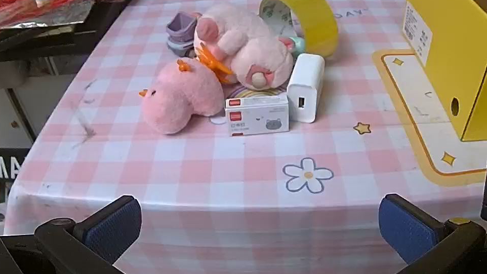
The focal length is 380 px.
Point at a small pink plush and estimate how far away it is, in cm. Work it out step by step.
Position in the image: (185, 88)
Endpoints: (142, 112), (216, 77)
Size in the image = √((216 - 142)² + (112 - 77)²) = 82 px
Physical size ≈ 7.5 cm
Depth = focal length · physical size / size in the image = 380 · 7.5 / 82 = 34.8 cm
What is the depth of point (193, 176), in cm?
30.3
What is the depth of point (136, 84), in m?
0.409
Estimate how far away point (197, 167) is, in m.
0.311
